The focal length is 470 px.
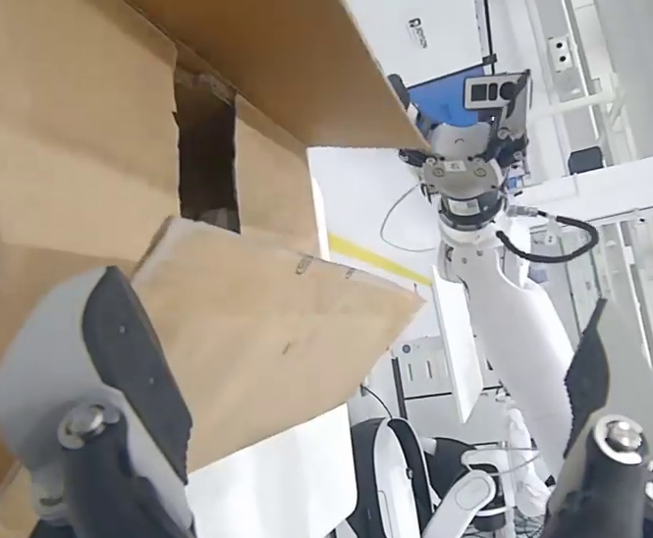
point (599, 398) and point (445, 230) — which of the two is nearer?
point (599, 398)

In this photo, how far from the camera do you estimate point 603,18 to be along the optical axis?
5620mm

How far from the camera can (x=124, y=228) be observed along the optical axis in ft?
0.709

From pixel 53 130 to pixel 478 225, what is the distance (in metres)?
0.363

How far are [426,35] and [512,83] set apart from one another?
350.0cm

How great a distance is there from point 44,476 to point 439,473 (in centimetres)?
244.9

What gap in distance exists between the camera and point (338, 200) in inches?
119.20

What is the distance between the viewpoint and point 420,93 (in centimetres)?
406.0

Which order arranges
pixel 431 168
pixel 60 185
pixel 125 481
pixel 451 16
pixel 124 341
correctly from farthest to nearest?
pixel 451 16 → pixel 431 168 → pixel 60 185 → pixel 124 341 → pixel 125 481

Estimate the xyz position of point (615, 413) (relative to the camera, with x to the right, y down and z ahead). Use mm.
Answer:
(54, 27, 83)

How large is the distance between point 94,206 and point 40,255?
36 mm

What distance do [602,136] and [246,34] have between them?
6.875 m

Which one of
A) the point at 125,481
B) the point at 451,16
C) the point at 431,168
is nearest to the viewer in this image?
the point at 125,481

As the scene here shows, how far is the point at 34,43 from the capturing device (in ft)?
0.622

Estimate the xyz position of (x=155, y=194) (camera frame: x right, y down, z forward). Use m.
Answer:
(-0.084, -0.037, 0.238)

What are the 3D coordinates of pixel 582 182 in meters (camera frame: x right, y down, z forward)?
(3.140, -1.070, 5.525)

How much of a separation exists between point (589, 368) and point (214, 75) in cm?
29.3

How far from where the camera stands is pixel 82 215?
7.72 inches

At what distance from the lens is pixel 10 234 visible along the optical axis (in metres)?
0.166

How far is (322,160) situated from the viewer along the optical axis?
291.8 centimetres

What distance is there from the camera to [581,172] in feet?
18.271

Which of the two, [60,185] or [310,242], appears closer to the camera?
[60,185]
